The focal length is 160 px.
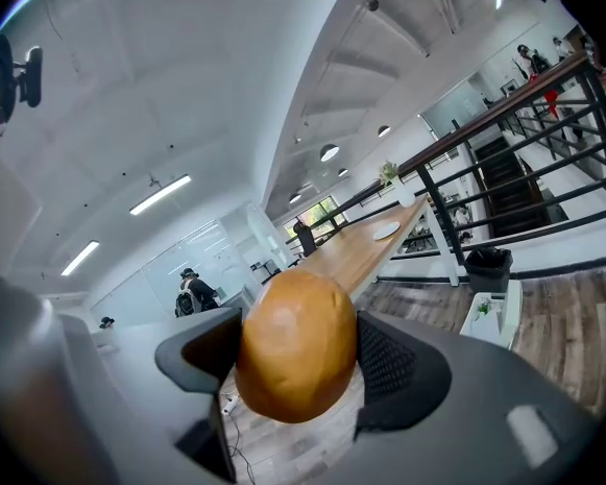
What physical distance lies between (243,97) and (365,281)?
2916 mm

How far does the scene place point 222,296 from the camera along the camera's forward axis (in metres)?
3.193

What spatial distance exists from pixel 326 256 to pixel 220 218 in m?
3.421

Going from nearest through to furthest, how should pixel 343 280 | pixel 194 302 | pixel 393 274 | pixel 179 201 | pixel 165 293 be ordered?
pixel 343 280 → pixel 393 274 → pixel 194 302 → pixel 165 293 → pixel 179 201

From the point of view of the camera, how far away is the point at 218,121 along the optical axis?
2.334 metres

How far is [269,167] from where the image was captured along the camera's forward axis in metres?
2.481

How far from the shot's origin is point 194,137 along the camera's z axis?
232.0 centimetres

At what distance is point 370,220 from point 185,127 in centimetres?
342.0

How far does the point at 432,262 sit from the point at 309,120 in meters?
4.588

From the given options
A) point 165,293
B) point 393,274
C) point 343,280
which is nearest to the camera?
point 343,280

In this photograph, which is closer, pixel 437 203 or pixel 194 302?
pixel 437 203

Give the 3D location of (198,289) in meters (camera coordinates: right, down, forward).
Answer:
(-1.463, 0.680, 1.931)

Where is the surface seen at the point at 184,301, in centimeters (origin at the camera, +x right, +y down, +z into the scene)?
(-164.5, 85.2, 180.7)

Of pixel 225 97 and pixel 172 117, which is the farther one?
pixel 225 97

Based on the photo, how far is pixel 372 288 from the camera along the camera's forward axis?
69.94 inches

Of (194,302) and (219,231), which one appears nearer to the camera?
(194,302)

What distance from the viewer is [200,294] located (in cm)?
192.9

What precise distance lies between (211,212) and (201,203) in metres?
0.364

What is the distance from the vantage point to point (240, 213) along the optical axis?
4036 millimetres

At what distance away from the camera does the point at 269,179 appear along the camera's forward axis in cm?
287.4

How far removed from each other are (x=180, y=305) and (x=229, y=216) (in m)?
2.579

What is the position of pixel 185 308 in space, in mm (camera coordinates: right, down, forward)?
(-1629, 940, 1797)

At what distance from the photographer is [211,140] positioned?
2.618 m
